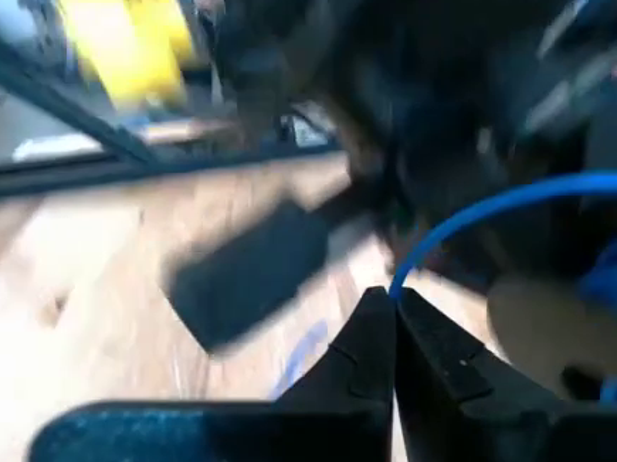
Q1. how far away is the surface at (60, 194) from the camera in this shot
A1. It's about 546 mm away.

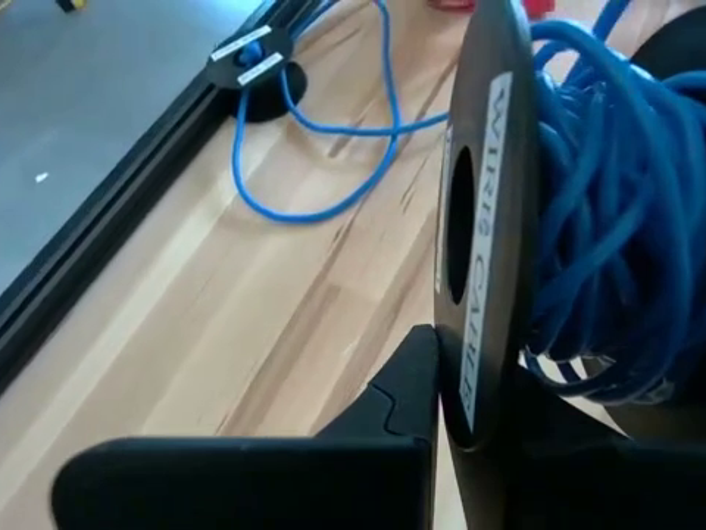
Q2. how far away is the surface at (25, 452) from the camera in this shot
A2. It's about 275 mm away.

